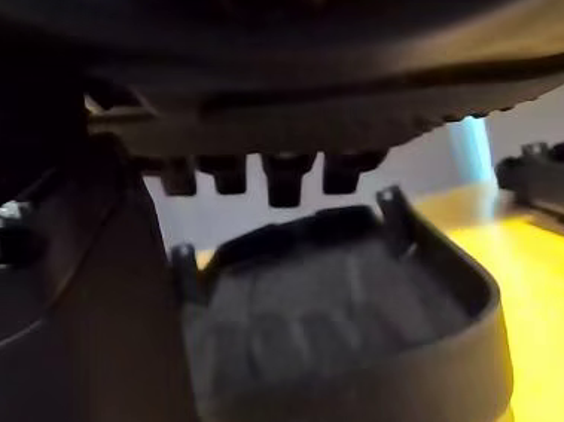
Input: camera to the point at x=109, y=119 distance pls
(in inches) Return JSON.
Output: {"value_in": 2.6}
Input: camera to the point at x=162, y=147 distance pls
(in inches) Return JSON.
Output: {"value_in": 3.1}
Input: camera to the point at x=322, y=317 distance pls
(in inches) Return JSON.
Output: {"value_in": 9.6}
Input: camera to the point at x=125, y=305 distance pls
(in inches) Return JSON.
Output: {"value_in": 2.5}
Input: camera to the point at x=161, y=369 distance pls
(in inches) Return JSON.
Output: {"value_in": 2.8}
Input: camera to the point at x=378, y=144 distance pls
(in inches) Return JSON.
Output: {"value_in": 3.4}
